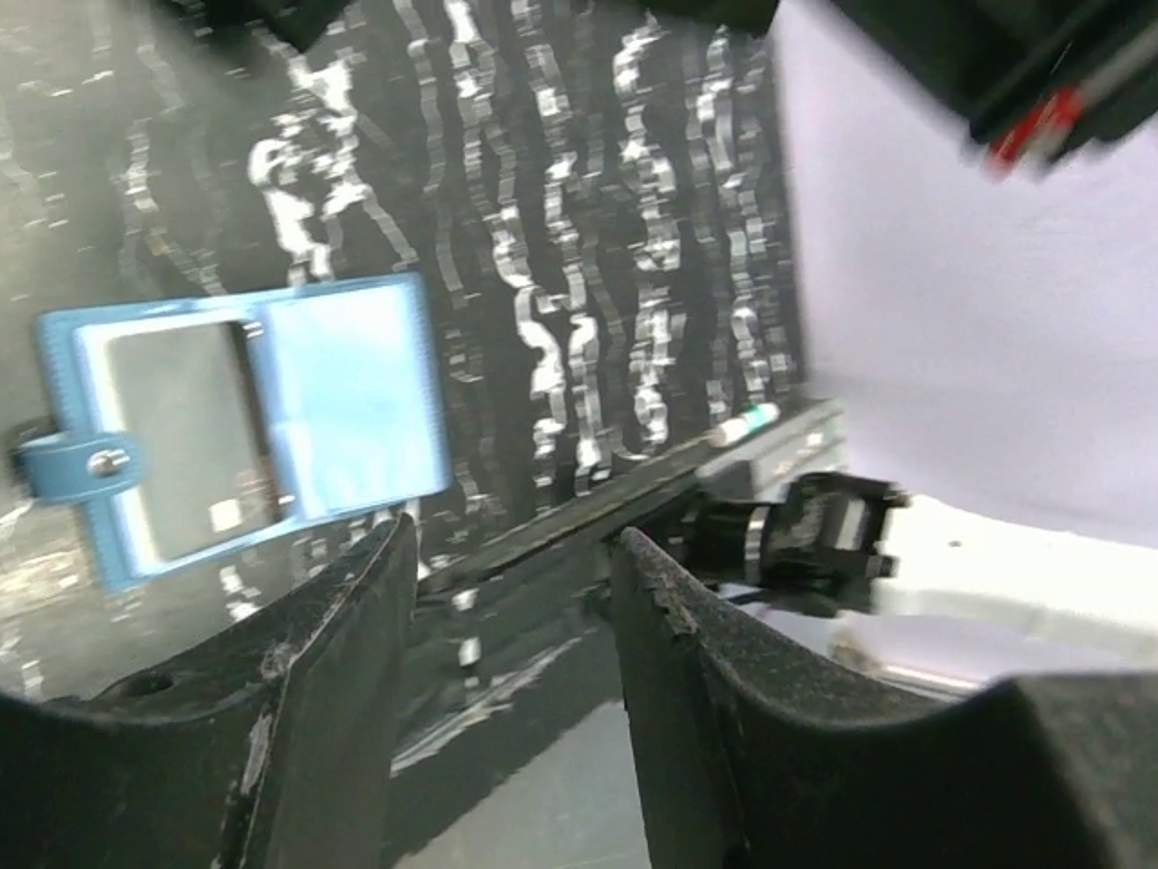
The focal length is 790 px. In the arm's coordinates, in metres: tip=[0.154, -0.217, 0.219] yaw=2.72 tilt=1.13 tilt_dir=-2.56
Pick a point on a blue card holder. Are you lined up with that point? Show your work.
Blue card holder: at (248, 406)
Going straight down, the gripper lands at: (117, 491)
Gap right in the picture ~ 0.056 m
Gap up in the picture ~ 0.032 m
Picture right, in the arm's axes = (cos(yaw), sin(yaw)) = (cos(2.72), sin(2.72)) = (-0.912, 0.409)
Picture up, in the arm's axes = (-sin(yaw), cos(yaw)) = (-0.409, -0.912)
Move = gap right * picture right + gap up * picture up = 0.056 * (-0.912, 0.409) + 0.032 * (-0.409, -0.912) = (-0.064, -0.006) m
Goal = tip + move = (0.154, -0.217) + (-0.064, -0.006) = (0.090, -0.223) m
Distance to move = sqrt((-0.064)**2 + (-0.006)**2) = 0.064 m
Lined up (within 0.02 m)? 0.064 >= 0.02, so no
